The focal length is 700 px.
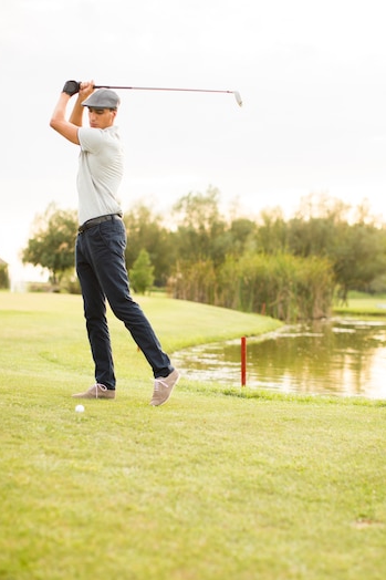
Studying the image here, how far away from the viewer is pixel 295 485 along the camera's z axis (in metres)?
3.35

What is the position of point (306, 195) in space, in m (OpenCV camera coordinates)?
(12.18, -10.10, 74.52)

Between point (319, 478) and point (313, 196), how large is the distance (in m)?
73.1

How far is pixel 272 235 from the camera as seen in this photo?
203ft

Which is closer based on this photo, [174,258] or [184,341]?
[184,341]

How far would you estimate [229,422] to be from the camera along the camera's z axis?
483cm

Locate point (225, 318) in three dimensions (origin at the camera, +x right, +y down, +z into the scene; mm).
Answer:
(1385, 1219, 30004)

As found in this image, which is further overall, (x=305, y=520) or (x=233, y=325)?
(x=233, y=325)

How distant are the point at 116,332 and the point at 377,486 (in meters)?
16.7

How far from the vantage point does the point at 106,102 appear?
18.8ft

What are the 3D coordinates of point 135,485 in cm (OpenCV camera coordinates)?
(-27, 91, 323)

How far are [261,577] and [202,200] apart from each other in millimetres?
65890

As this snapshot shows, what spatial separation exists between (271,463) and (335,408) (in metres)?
2.59

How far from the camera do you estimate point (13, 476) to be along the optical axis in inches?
128

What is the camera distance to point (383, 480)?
11.5 feet

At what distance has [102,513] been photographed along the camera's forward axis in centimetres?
286

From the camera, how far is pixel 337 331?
28139 millimetres

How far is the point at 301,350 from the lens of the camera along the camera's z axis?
19143mm

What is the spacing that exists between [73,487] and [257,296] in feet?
113

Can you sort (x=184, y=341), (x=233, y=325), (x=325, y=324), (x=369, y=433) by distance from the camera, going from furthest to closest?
(x=325, y=324), (x=233, y=325), (x=184, y=341), (x=369, y=433)

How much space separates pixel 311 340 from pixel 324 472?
64.6 feet

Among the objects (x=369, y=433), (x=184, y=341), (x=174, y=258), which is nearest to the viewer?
(x=369, y=433)

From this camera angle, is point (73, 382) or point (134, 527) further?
point (73, 382)
